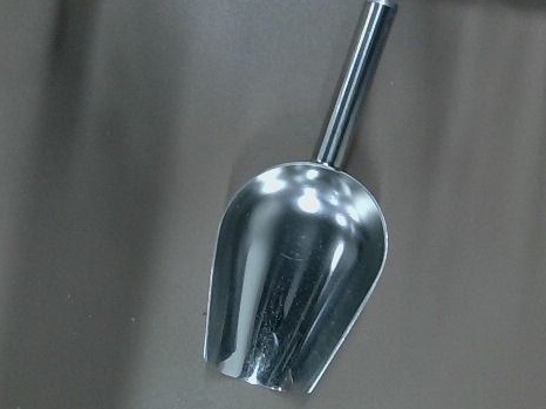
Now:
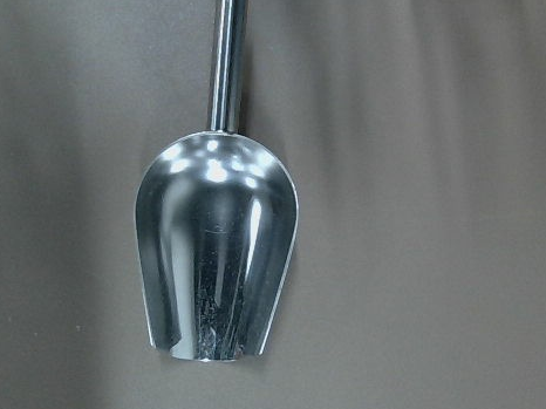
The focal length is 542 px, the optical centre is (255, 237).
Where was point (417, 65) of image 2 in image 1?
[537, 134]
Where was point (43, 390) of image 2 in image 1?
[85, 372]
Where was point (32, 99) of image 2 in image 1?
[140, 81]
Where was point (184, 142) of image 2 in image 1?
[286, 167]
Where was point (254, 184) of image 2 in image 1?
[344, 222]
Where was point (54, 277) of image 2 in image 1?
[121, 264]
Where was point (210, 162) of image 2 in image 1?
[306, 189]
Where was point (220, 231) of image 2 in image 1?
[298, 259]
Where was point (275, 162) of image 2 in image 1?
[375, 209]
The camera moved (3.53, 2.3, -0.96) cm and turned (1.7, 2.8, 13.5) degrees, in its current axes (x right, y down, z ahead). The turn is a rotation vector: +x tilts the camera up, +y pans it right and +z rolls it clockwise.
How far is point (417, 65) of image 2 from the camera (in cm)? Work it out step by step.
Same point in image 1: (537, 134)
Lens distortion: small
Without the rotation = (537, 134) rotated by (-1.7, -2.8, -13.5) degrees = (474, 95)
Disparity in x = 474 - 417 = 57 px
Pixels from centre = 474 - 255 = 219 px
Depth = (focal length · move right - pixels from centre · move ahead) / disparity = (542 · 3.53 - 219 · (-0.96)) / 57 = (1913.26 - (-210.24)) / 57 = 2123.5 / 57 = 37.3 cm
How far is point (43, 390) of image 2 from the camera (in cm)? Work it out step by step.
Same point in image 1: (85, 372)
Lens distortion: small
Without the rotation = (85, 372) rotated by (-1.7, -2.8, -13.5) degrees = (93, 431)
Disparity in x = 93 - 43 = 50 px
Pixels from centre = 93 - 255 = -162 px
Depth = (focal length · move right - pixels from centre · move ahead) / disparity = (542 · 3.53 - (-162) · (-0.96)) / 50 = (1913.26 - 155.52) / 50 = 1757.74 / 50 = 35.2 cm
